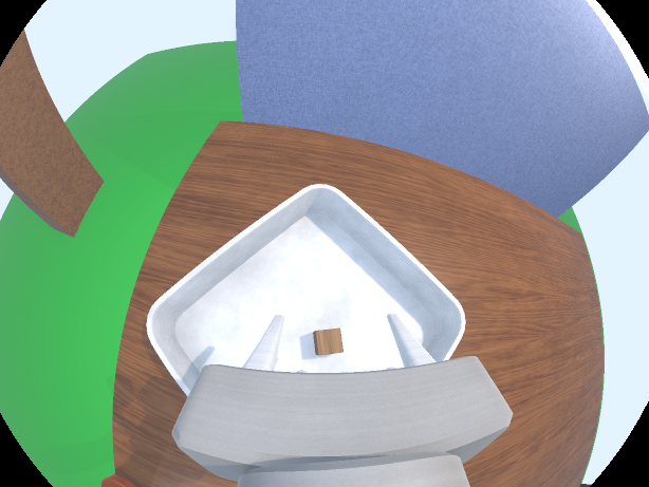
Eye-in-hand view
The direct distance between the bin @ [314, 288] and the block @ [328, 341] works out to 7 cm.
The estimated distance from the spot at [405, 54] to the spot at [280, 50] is 27 cm.
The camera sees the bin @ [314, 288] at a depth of 28 cm.
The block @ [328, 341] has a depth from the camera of 22 cm.
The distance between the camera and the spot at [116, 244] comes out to 103 cm.
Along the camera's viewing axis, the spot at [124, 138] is 143 cm out.
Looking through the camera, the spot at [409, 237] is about 33 cm away.
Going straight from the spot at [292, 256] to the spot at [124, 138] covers 245 cm.
